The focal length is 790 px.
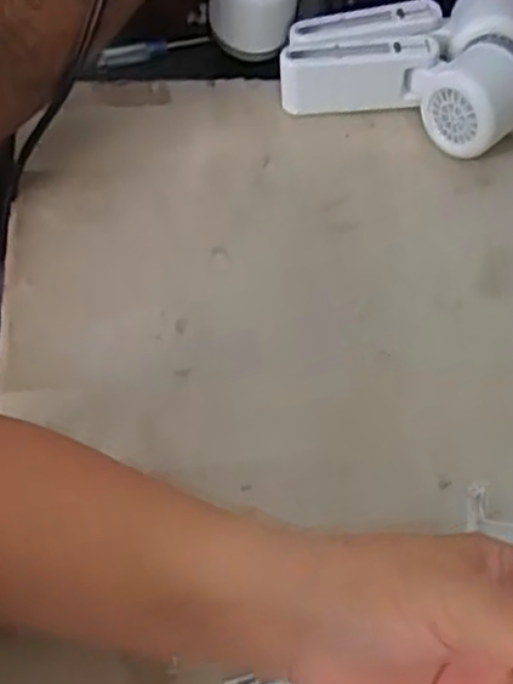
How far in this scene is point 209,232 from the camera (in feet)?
1.66

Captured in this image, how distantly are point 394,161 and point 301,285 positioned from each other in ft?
0.40

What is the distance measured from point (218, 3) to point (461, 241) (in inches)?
8.82

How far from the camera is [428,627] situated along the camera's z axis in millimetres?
225

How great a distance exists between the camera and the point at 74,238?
509 millimetres

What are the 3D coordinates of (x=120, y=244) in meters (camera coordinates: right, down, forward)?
(-0.082, -0.056, 0.506)

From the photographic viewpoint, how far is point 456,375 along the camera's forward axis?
1.515 feet

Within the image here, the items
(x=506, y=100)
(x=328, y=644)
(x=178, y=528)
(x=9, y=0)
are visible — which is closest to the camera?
(x=328, y=644)

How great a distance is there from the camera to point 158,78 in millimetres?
590

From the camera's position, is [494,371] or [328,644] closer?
[328,644]

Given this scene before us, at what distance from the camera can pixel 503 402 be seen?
459mm

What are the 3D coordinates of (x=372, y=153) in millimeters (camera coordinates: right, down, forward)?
(79, -122, 550)

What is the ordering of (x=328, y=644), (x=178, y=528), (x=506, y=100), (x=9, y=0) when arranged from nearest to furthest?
(x=328, y=644)
(x=178, y=528)
(x=9, y=0)
(x=506, y=100)

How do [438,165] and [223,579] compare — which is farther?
[438,165]

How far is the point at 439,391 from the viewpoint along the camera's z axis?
46.1 centimetres

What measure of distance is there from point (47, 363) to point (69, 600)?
199 mm

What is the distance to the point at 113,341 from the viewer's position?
1.531 feet

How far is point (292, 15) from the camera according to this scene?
0.56 m

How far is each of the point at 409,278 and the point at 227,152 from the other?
0.15 m

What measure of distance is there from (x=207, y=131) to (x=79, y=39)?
0.388 ft

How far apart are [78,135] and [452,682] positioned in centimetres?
43.4

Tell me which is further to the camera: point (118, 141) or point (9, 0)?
point (118, 141)

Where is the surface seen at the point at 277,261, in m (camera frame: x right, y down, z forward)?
(0.014, -0.047, 0.498)
